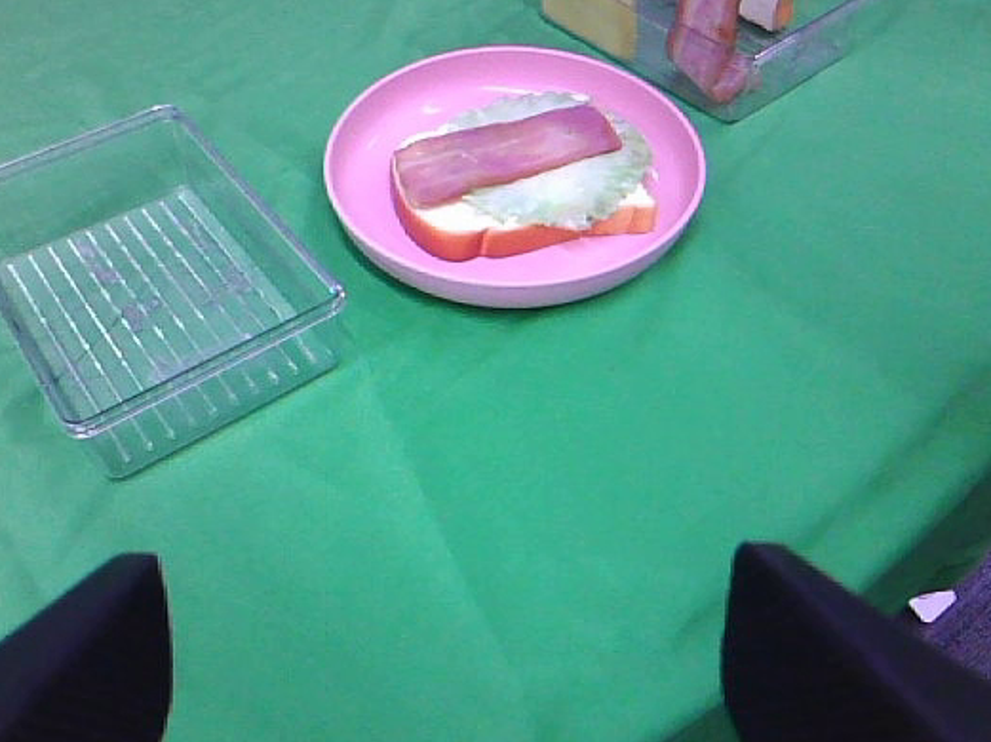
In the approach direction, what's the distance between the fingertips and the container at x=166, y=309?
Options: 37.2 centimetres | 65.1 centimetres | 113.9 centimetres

37.2 centimetres

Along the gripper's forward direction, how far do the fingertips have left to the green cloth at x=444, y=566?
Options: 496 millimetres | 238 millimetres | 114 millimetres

238 millimetres

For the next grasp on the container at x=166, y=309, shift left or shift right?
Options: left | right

left

